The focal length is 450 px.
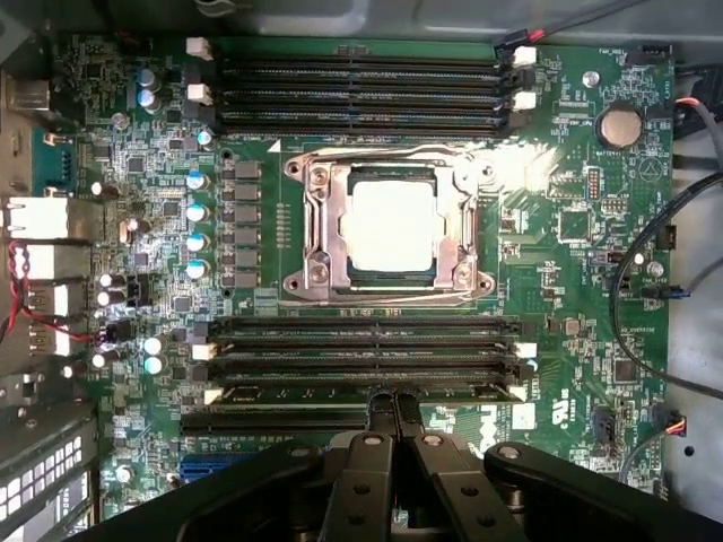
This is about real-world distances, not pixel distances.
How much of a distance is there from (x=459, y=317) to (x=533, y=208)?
0.215ft

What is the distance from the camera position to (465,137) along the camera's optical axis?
8.46 inches

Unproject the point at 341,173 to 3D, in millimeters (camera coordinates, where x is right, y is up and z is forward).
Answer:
(-9, 48, 208)

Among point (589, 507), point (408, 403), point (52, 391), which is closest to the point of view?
point (589, 507)

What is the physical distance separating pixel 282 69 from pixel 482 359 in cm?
16.9

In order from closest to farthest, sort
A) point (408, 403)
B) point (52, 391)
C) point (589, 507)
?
point (589, 507), point (408, 403), point (52, 391)

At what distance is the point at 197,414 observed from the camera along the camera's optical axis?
0.705ft

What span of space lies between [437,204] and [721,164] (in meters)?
0.143

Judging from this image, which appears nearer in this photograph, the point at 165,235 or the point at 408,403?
the point at 408,403

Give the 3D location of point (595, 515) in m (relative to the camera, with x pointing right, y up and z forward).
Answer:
(0.043, -0.044, 0.081)

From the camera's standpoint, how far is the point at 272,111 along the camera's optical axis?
0.690 ft

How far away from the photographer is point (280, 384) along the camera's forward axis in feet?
0.701

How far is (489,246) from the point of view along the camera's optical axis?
218 mm

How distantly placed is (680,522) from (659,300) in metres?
0.180

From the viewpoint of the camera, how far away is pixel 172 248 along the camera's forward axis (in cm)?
21.3

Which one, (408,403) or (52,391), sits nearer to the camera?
(408,403)

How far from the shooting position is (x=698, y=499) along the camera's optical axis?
0.225 meters

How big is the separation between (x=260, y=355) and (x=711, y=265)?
227 mm

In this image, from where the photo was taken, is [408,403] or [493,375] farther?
[493,375]

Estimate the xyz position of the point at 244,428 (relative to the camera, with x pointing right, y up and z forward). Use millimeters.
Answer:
(-55, -72, 210)

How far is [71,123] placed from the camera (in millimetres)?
204

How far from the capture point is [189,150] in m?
0.210

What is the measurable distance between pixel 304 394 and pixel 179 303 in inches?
2.94
